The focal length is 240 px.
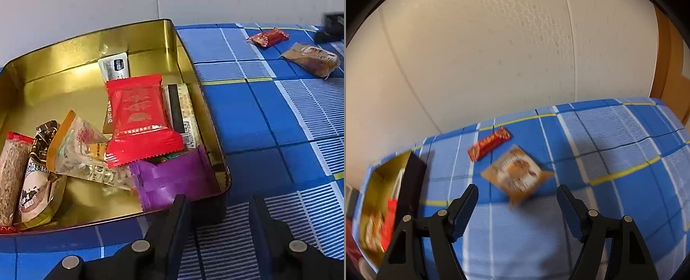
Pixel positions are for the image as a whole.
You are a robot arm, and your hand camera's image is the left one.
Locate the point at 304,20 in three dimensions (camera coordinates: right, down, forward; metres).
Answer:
(0.292, -0.280, 0.433)

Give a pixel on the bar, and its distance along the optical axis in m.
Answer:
(268,38), 0.332 m

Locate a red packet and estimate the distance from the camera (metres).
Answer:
(139,116), 0.197 metres

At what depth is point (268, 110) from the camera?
24.9 cm

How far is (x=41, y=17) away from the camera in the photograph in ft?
1.23

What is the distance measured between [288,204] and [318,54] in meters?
0.24

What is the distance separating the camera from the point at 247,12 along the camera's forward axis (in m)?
0.42

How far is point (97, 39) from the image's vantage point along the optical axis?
0.32m

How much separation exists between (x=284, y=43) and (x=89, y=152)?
1.141 feet

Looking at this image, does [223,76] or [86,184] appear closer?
[86,184]

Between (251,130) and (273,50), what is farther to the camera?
(273,50)

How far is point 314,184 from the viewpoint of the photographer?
0.609 feet

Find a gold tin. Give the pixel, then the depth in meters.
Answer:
(32, 85), 0.334 meters

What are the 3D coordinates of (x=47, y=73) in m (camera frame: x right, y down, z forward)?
(-0.207, -0.103, 0.339)

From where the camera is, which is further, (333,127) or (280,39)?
(280,39)

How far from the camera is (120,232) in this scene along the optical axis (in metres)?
0.15

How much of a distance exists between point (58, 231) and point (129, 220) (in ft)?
0.17

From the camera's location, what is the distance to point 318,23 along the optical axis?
17.16 inches

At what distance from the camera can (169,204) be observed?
162mm

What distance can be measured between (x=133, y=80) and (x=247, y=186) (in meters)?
0.16
